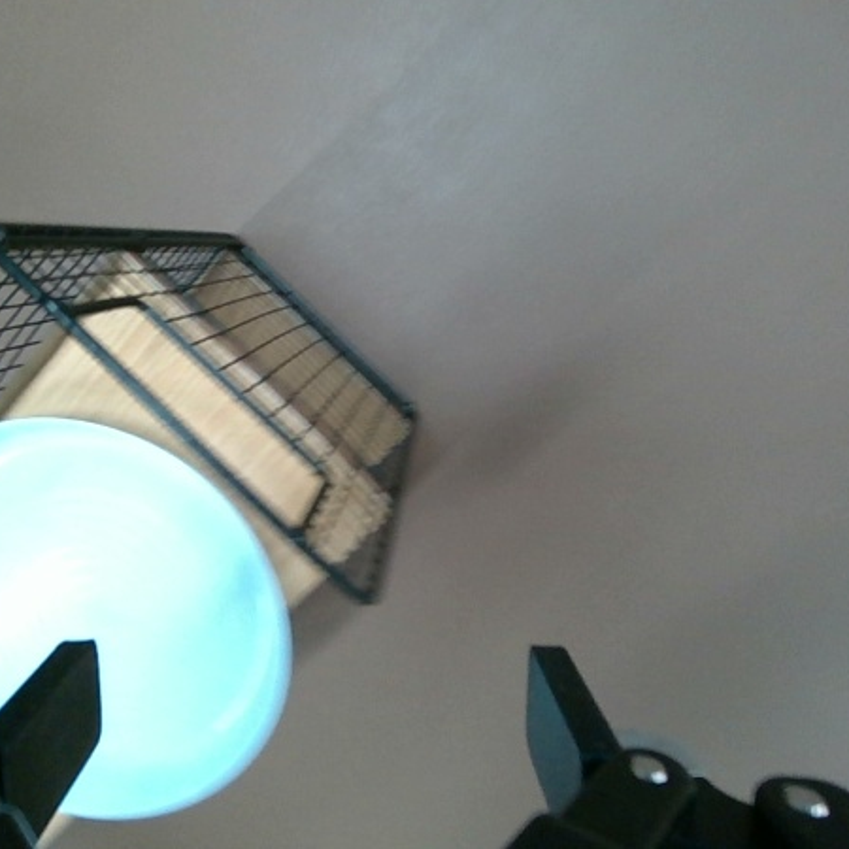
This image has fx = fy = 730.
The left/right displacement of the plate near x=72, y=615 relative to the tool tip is 11.2 cm to the left.
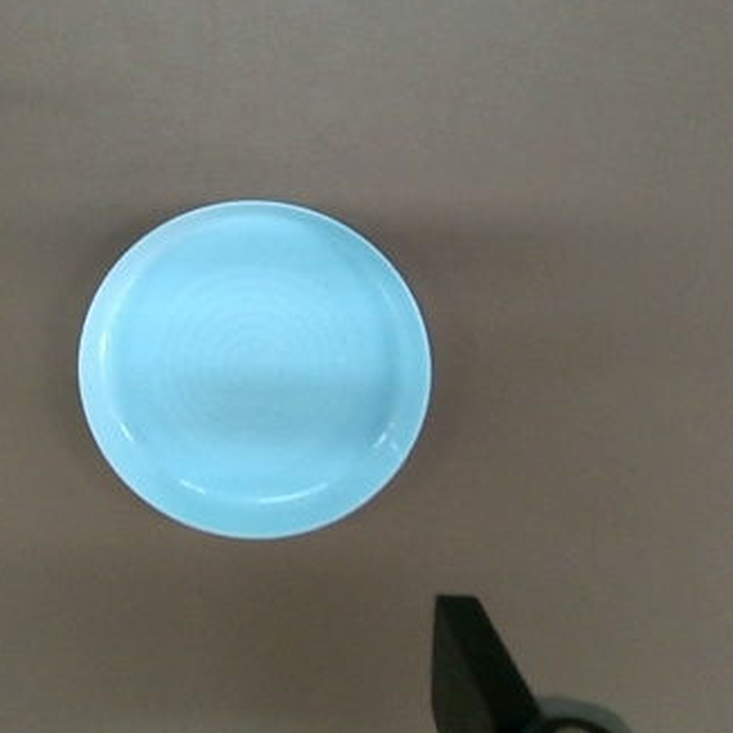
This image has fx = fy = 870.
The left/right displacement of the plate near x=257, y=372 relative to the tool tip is 2.1 cm to the right.
